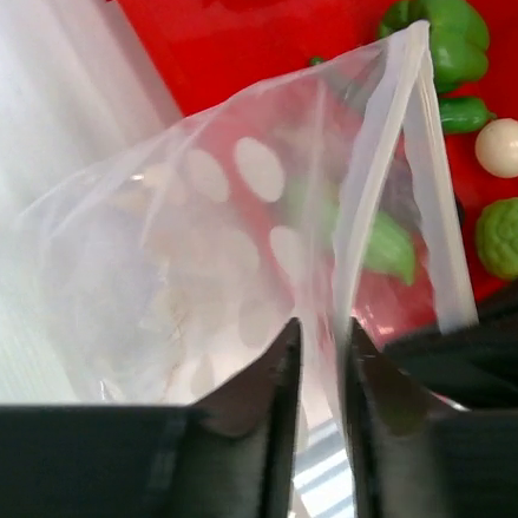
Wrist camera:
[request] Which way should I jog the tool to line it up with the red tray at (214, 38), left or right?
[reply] From what I can see, left.
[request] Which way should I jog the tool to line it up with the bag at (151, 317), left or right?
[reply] From what I can see, left.
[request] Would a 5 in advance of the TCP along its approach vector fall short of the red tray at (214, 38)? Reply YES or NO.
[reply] YES
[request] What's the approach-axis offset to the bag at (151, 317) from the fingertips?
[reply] Around 0.099 m to go.
